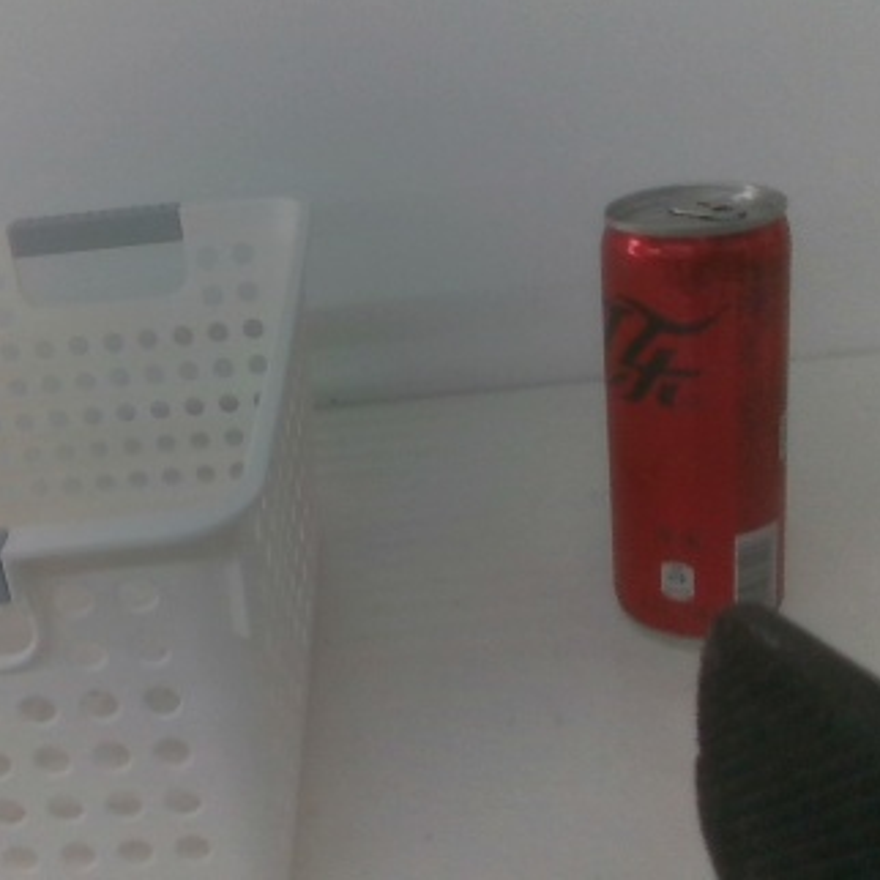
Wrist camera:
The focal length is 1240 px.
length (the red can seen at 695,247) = 15.0 centimetres
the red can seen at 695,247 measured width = 5.4 centimetres
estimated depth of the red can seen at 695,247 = 36.3 centimetres
